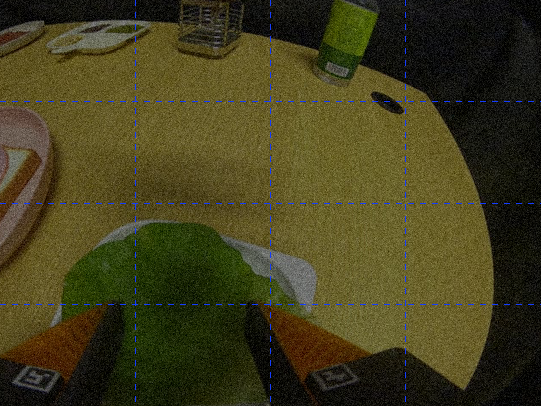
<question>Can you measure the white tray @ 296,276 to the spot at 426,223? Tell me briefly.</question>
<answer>That's roughly 17.8 centimeters.</answer>
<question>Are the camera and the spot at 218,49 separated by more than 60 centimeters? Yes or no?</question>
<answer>no</answer>
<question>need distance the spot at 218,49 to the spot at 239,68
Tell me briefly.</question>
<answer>It's about 4.4 centimeters.</answer>
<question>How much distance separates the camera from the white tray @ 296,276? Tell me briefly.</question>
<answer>The white tray @ 296,276 sits about 17.1 centimeters away.</answer>
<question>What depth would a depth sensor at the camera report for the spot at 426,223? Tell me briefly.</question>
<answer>It's 26.2 centimeters away.</answer>
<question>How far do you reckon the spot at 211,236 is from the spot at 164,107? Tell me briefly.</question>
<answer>Looks like 18.5 centimeters.</answer>
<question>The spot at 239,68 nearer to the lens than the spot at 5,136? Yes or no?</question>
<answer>no</answer>
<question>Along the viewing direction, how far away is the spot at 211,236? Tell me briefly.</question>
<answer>Approximately 15.6 centimeters.</answer>
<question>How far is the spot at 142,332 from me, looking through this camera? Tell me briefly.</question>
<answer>The camera is 12.0 centimeters from the spot at 142,332.</answer>
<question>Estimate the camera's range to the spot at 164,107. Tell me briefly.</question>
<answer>About 25.8 centimeters from the camera.</answer>
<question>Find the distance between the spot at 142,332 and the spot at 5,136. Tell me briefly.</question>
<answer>Around 24.1 centimeters.</answer>
